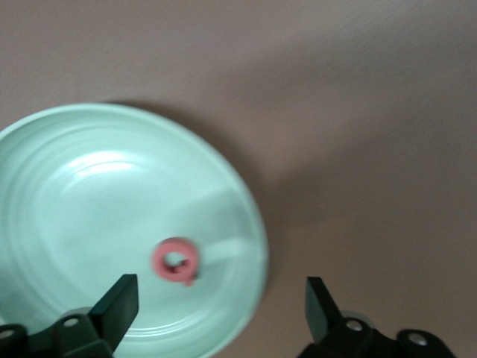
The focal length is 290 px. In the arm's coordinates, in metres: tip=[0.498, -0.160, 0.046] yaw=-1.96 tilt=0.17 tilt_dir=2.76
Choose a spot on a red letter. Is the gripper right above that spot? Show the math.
Red letter: at (177, 261)
Going straight down, the gripper lands at: (226, 253)
Gap right in the image ≈ -0.036 m
Gap up in the image ≈ -0.006 m
Image right, in the arm's axes = (cos(yaw), sin(yaw)) = (cos(-1.96), sin(-1.96)) = (-0.379, -0.925)
Image up, in the arm's axes = (-sin(yaw), cos(yaw)) = (0.925, -0.379)
Move = gap right × image right + gap up × image up = -0.036 × (-0.379, -0.925) + (-0.006) × (0.925, -0.379) = (0.008, 0.036) m
Target = tip + move = (0.498, -0.160) + (0.008, 0.036) = (0.506, -0.124) m
Length of the move = √(0.008² + 0.036²) = 0.037 m
Lined up (within 0.02 m)? 0.037 ≥ 0.02, so no
